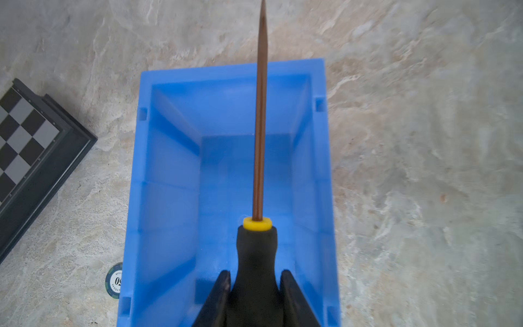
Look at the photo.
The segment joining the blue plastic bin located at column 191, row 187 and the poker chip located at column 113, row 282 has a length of 165 millimetres.
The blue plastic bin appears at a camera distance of 227 millimetres.
